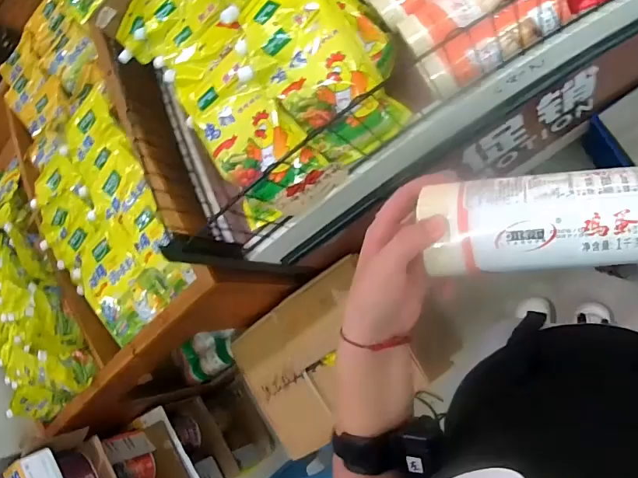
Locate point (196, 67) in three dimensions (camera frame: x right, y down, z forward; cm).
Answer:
(-22.8, -28.8, 78.2)

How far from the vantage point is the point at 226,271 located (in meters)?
0.812

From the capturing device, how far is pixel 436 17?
2.106 ft

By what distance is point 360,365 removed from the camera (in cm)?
36.4

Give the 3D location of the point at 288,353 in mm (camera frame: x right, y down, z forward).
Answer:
(-75, 252, 1051)

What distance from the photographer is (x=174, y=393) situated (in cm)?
142.9

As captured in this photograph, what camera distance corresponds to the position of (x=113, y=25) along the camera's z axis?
0.785 m

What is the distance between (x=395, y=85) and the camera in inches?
29.64

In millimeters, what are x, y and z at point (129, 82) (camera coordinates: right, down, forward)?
(-412, -311, 903)

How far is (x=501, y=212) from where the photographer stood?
309 millimetres

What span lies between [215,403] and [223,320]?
783 mm

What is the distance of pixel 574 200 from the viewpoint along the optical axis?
0.934 ft

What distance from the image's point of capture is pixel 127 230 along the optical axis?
92.9 cm
